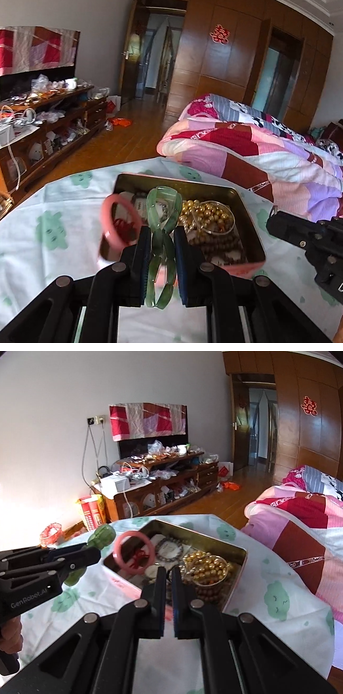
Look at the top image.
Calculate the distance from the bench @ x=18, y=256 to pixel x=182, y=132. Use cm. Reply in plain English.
The 3D distance between the bench @ x=18, y=256 and pixel x=182, y=132 comes to 88.0 cm.

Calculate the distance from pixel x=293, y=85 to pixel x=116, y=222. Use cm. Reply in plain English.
The 3D distance between pixel x=293, y=85 and pixel x=116, y=222 comes to 337.9 cm.

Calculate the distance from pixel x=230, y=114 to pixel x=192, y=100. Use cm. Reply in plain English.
The 3D distance between pixel x=230, y=114 and pixel x=192, y=100 comes to 192.6 cm.

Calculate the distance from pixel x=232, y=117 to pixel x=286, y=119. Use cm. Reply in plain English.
The 3D distance between pixel x=232, y=117 and pixel x=286, y=119 comes to 223.9 cm.

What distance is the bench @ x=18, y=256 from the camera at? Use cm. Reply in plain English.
Relative to the camera, the bench @ x=18, y=256 sits at a depth of 15.0 cm.

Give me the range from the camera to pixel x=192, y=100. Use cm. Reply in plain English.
Along the camera's viewing axis, pixel x=192, y=100 is 297.0 cm out.

